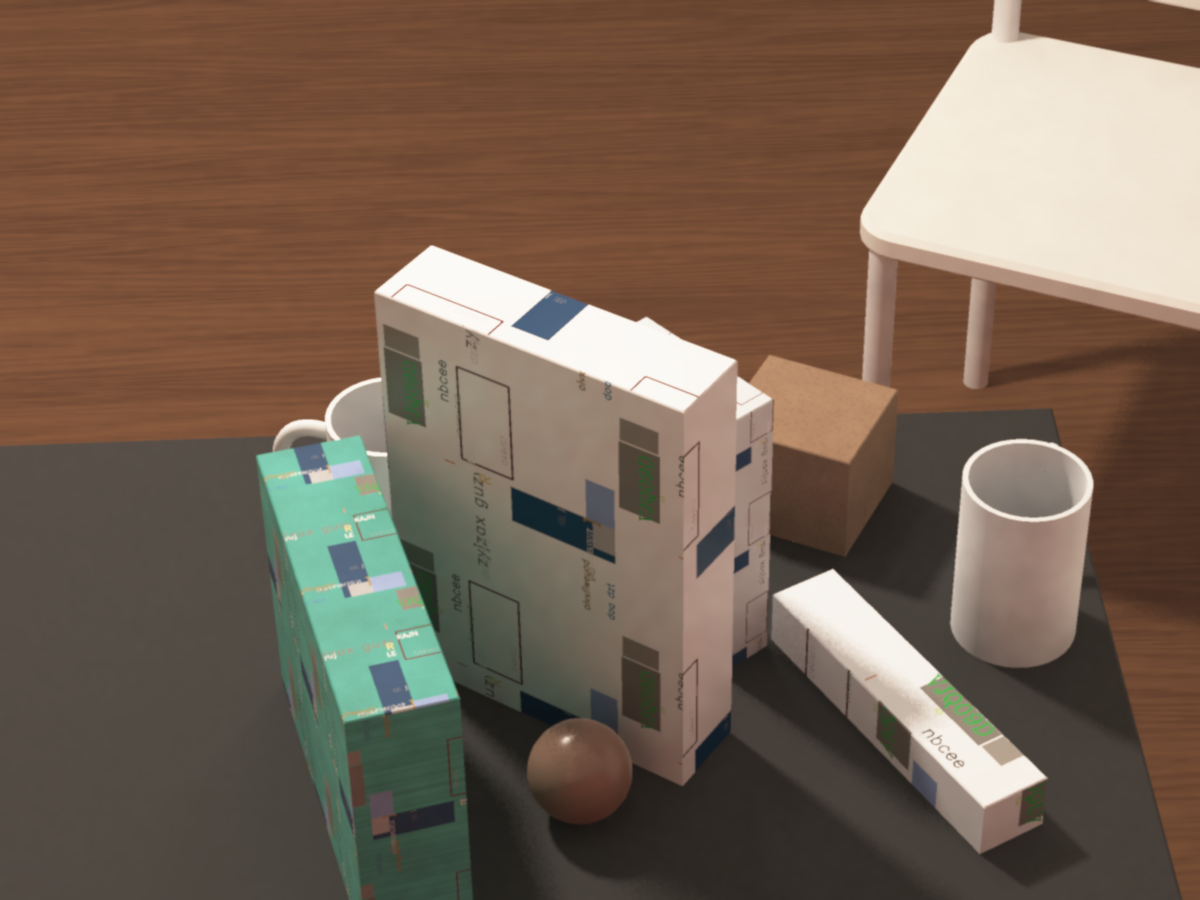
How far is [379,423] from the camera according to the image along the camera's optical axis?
5.654ft

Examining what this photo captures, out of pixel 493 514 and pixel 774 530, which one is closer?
pixel 493 514

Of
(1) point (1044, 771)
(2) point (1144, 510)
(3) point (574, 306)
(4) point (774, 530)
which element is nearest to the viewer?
(3) point (574, 306)

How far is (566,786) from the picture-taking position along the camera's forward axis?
150.3 centimetres

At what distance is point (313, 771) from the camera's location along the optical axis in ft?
5.09

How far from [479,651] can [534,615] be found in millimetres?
61

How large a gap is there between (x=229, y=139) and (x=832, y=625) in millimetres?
2261

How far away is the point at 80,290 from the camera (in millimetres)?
3459

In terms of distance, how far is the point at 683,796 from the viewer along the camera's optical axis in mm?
1554

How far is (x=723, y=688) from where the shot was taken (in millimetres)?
1561

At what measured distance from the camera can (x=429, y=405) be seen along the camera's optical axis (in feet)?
4.94

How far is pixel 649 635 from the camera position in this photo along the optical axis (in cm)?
150.5

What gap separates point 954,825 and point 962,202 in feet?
4.31

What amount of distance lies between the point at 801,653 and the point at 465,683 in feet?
0.63

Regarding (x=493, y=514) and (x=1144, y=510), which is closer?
(x=493, y=514)

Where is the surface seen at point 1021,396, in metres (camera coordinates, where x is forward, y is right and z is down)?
(3.266, 0.486, -0.062)

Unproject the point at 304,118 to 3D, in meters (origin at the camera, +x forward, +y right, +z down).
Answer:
(3.759, -0.392, -0.440)

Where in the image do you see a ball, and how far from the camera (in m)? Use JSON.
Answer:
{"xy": [579, 771], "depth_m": 1.502}
